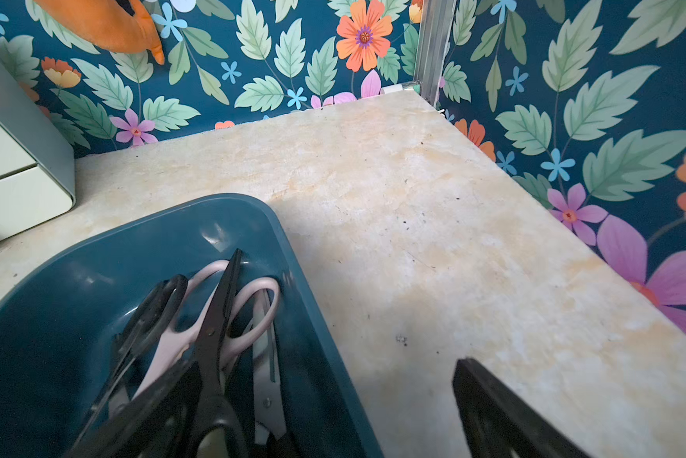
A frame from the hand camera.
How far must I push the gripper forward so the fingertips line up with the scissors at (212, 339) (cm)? 4.5 cm
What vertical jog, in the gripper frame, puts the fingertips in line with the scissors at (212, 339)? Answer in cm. 3.6 cm down
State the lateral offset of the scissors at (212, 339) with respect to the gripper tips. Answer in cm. 6.4 cm to the left
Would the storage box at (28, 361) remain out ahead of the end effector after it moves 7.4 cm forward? nope
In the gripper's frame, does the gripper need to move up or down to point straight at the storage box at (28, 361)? down
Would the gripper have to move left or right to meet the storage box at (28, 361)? left
